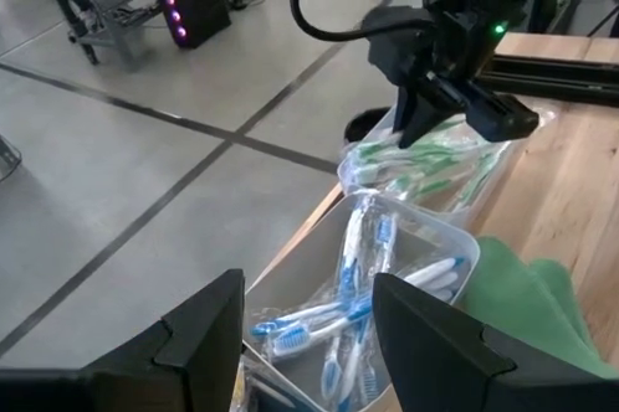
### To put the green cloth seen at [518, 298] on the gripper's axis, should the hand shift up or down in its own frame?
down

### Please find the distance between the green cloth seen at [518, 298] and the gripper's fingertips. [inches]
12.9

